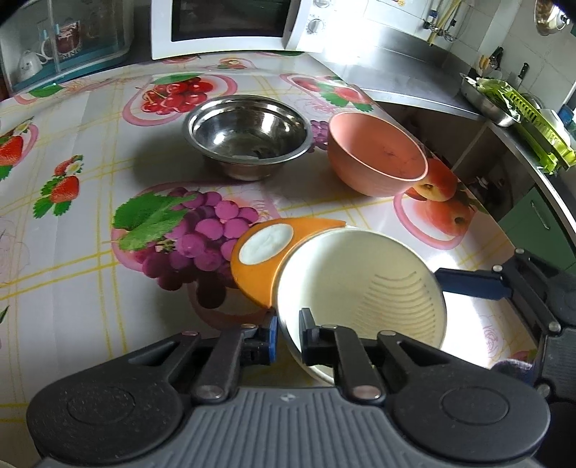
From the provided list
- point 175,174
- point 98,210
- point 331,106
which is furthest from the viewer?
point 331,106

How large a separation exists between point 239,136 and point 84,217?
19.1 cm

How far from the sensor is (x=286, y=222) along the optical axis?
0.161 metres

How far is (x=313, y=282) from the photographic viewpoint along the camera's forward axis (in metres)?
0.158

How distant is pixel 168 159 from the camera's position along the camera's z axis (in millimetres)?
261

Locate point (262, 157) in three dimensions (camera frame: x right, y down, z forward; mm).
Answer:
(-28, -103, 286)

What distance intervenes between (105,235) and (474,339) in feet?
1.234

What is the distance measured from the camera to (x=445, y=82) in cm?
82.3

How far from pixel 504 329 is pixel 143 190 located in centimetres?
42.4

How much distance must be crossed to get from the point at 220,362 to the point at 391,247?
0.134 metres

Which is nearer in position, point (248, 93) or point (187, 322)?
point (187, 322)

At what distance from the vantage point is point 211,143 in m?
0.267

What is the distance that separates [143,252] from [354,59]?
0.779 meters

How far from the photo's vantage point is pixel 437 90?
0.692 meters

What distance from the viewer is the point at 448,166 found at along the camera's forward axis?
123.1 cm

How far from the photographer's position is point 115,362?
63 mm

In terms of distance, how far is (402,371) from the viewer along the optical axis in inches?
2.59

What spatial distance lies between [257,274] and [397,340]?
0.261ft

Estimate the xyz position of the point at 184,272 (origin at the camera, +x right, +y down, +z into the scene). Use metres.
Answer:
(-0.082, 0.018, 0.201)

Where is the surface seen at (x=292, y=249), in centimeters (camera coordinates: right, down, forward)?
(0.3, 0.0, 15.0)

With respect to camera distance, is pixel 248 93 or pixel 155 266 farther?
pixel 248 93

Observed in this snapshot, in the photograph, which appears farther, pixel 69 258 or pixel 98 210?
pixel 98 210

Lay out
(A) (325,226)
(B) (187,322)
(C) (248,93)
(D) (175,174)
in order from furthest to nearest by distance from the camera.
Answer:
(C) (248,93), (D) (175,174), (B) (187,322), (A) (325,226)
